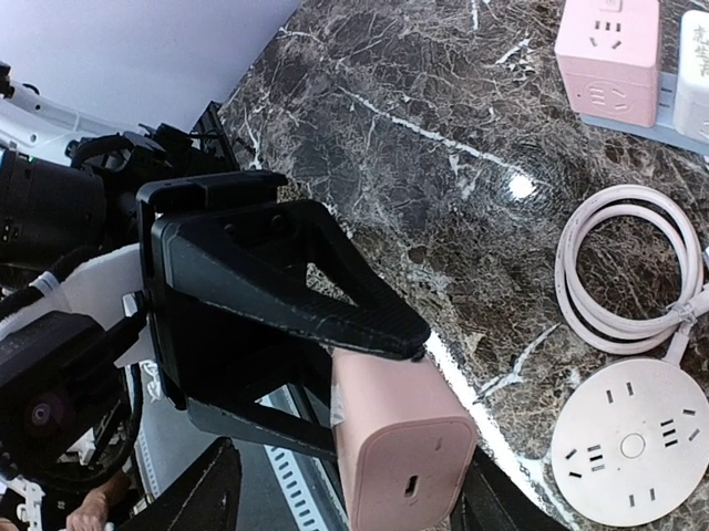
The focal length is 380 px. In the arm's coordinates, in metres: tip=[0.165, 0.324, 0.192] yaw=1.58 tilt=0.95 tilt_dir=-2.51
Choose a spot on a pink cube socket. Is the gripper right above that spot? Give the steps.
Pink cube socket: pixel (609, 41)
Going straight down, the gripper lands at: (516, 398)
Error right in the picture: about 0.110 m
Error up in the picture: about 0.180 m
Picture right, in the arm's axes = (cos(yaw), sin(yaw)) = (cos(1.58), sin(1.58)) = (-0.009, 1.000)
Picture up, in the arm's axes = (-sin(yaw), cos(yaw)) = (-1.000, -0.009)
Move = error right * picture right + error up * picture up = 0.110 * (-0.009, 1.000) + 0.180 * (-1.000, -0.009) = (-0.181, 0.108) m
New position = tip + move = (0.165, 0.324) + (-0.181, 0.108) = (-0.016, 0.432) m
Length of the move = sqrt((-0.181)^2 + 0.108^2) = 0.211 m
Lined up (within 0.02 m)? 0.211 >= 0.02, so no
